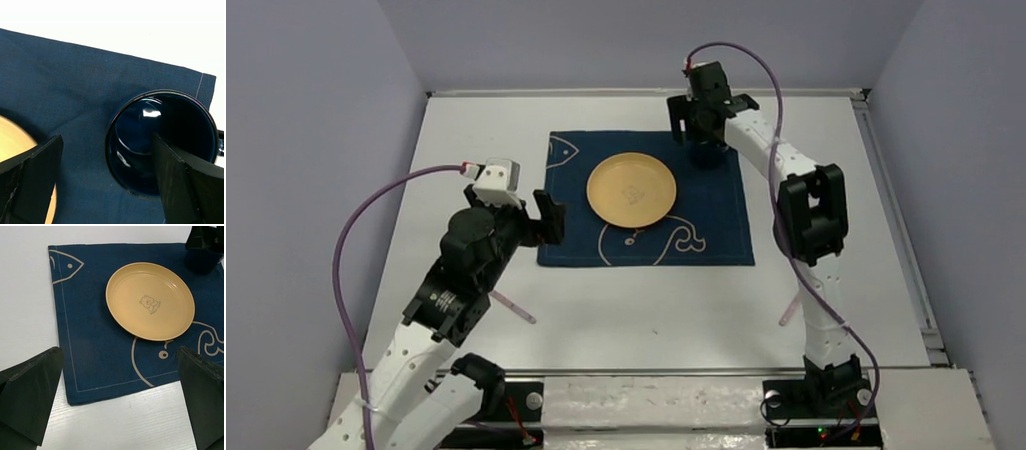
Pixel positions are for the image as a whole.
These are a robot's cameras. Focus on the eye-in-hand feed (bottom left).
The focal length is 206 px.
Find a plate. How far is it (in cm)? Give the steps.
Position in the image: (150, 300)
Edges: (108, 280), (191, 322)
Apparent size = sqrt((191 - 108)^2 + (322 - 280)^2) = 93 px
Actual size ≈ 19.9 cm
Distance from the camera = focal length * actual size / apparent size = 206 * 19.9 / 93 = 44.1 cm
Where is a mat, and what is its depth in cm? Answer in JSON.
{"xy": [90, 355], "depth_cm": 38.4}
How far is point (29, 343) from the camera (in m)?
0.372
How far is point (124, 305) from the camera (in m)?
0.446
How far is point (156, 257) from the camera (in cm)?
53.5
